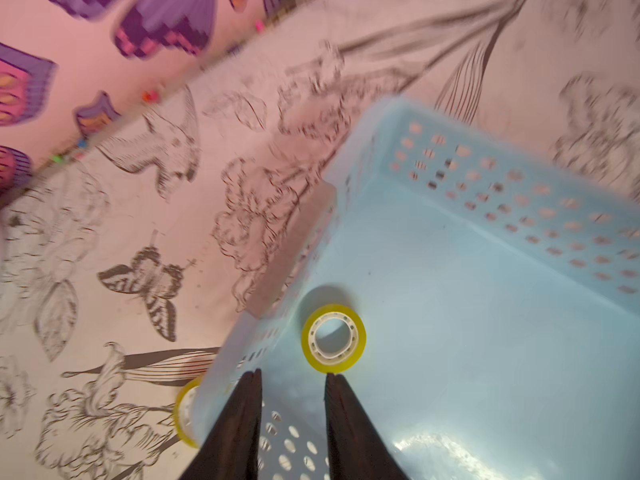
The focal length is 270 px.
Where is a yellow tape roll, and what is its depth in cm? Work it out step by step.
Position in the image: (329, 362)
Endpoints: (304, 353), (363, 324)
Apparent size = sqrt((363 - 304)^2 + (353 - 324)^2) = 66 px
Physical size: about 4.9 cm
Depth = focal length * physical size / apparent size = 270 * 4.9 / 66 = 20.0 cm
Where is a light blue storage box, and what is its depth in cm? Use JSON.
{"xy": [513, 284], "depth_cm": 19.9}
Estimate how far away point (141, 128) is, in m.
0.269
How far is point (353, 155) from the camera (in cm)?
14.9
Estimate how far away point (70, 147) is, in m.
0.278
